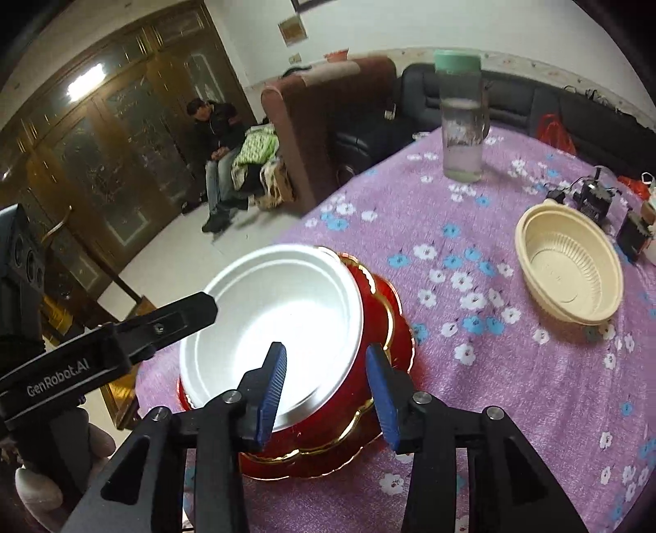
1. Find the distance between the point at x=252, y=467 and the camera.
12.7 cm
2. How far away does the point at x=373, y=370 sit from the point where this was shot?
10.1 cm
3. Does the point at x=491, y=257 sit beyond the 40 cm mark from the camera? Write 1 for yes and 0 for no.
0
